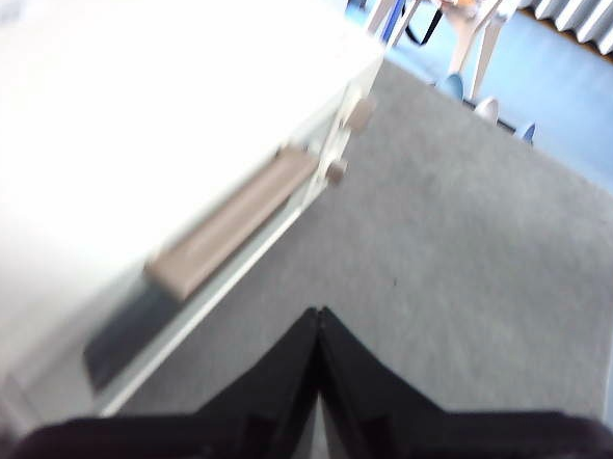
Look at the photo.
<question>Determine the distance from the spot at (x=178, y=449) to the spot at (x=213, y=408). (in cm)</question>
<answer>roughly 3.0 centimeters</answer>
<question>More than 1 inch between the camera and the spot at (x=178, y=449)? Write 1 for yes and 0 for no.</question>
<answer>1</answer>
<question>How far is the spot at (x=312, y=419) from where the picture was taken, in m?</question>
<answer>roughly 0.107 meters</answer>
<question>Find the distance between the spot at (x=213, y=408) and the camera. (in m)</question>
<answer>roughly 0.082 meters</answer>
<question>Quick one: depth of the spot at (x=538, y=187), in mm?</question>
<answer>roughly 666 millimeters</answer>
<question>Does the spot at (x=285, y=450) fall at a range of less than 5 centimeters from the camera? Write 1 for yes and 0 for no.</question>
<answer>0</answer>
